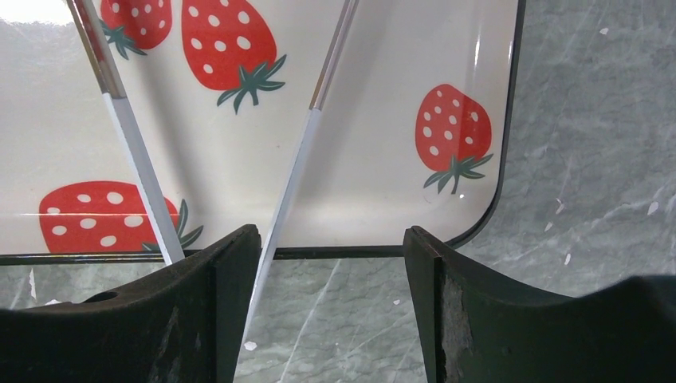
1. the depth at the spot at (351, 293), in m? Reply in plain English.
I'd estimate 0.223 m.
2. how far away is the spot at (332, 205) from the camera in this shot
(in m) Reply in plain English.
The camera is 0.206 m from the spot at (332, 205).
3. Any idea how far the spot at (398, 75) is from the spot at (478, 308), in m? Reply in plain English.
About 0.159 m.
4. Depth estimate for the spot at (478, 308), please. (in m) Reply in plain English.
The spot at (478, 308) sits about 0.066 m away.
